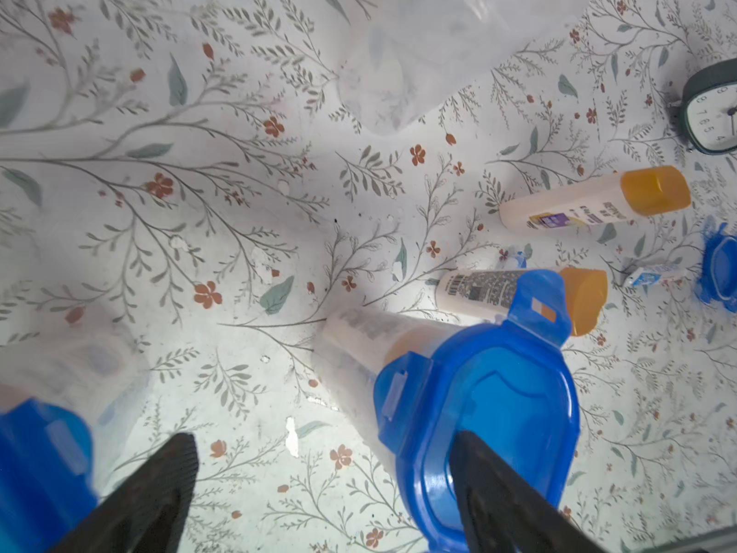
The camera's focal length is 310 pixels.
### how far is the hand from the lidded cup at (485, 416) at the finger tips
62 mm.

